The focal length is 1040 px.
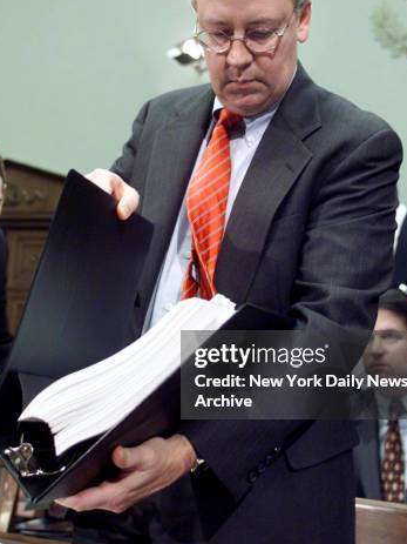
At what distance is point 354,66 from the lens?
6372mm

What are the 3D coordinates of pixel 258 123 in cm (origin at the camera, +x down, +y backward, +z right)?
(-24, -165, 9)

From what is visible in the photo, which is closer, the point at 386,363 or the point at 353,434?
the point at 353,434

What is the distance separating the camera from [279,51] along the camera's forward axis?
1.54 meters

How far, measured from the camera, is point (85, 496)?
1144mm

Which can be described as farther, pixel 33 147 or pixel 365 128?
pixel 33 147

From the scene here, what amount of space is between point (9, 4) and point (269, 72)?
245 inches

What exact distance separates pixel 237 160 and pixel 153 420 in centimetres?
60

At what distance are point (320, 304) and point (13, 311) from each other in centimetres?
530

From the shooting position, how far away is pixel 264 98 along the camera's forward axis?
1.58 m

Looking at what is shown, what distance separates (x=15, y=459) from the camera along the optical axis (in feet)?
3.90

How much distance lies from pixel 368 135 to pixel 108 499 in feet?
2.32

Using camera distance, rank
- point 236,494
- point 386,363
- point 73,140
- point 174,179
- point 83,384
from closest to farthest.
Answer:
point 83,384 < point 236,494 < point 174,179 < point 386,363 < point 73,140

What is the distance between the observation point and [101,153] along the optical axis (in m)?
7.05

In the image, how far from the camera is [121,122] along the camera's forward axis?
277 inches

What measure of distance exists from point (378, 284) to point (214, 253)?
0.80 feet

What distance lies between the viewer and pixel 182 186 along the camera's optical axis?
5.31 ft

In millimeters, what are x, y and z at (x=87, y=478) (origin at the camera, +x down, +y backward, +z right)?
(225, -1132, -126)

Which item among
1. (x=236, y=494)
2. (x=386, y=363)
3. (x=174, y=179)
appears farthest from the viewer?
(x=386, y=363)

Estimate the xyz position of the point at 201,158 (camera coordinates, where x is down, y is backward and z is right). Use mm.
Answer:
(-183, -1666, -4)

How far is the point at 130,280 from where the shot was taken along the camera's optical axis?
144 cm

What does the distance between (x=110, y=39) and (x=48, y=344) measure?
602 centimetres
